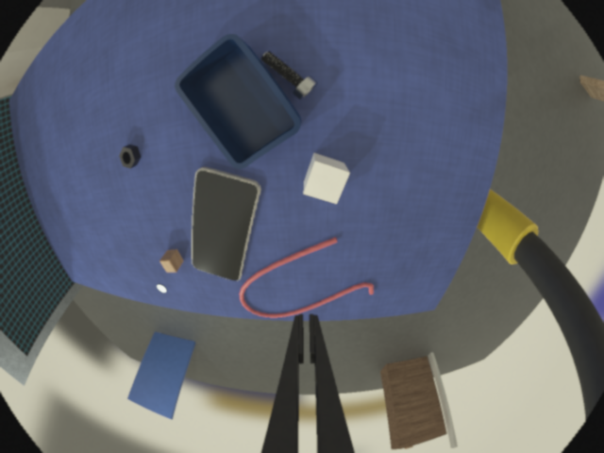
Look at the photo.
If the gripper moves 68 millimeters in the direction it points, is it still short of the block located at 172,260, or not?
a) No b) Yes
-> b
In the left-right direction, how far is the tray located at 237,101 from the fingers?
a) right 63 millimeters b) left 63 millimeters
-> b
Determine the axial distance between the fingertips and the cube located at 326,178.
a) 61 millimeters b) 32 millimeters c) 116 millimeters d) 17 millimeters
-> c
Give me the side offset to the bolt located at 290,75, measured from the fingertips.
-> left 12 millimeters
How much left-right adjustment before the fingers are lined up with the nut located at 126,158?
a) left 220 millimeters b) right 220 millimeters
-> a
